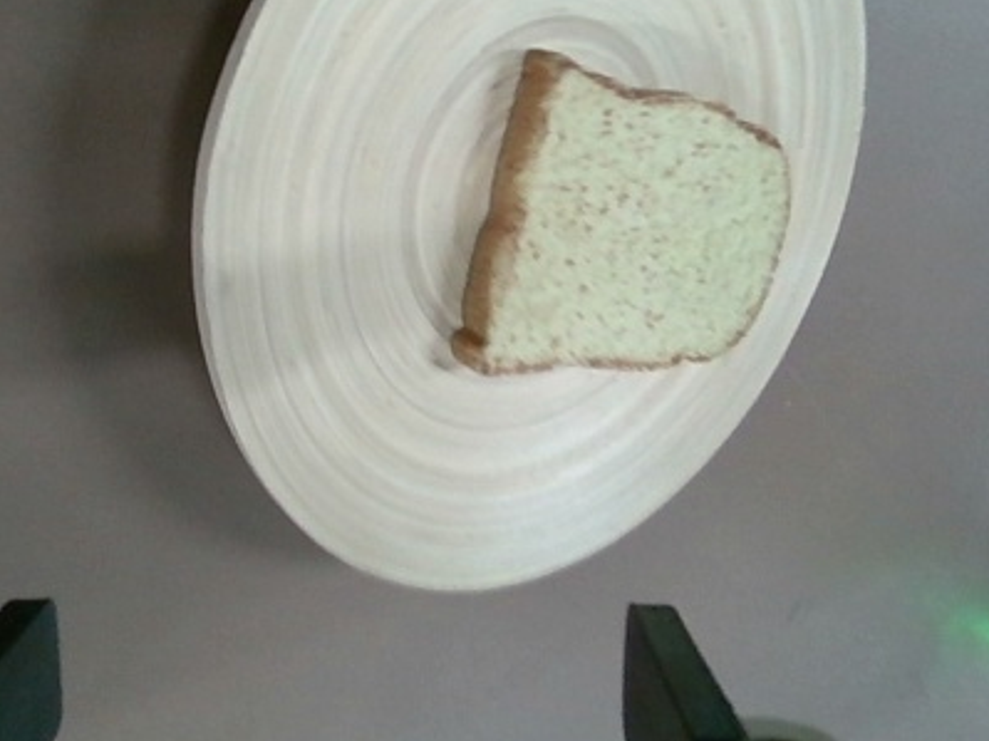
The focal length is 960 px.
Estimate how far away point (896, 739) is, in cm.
82.2
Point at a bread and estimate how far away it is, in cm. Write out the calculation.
Location: (633, 216)
Opposite edges: (596, 367), (669, 91)
Apparent size = √((669 - 596)² + (367 - 91)²) = 285 px
Actual size ≈ 11.0 cm
Distance from the camera = focal length × actual size / apparent size = 960 × 11.0 / 285 = 37.1 cm
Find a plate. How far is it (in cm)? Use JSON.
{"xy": [345, 187], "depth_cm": 31.2}
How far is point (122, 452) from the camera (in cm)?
32.1
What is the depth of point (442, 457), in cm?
37.0
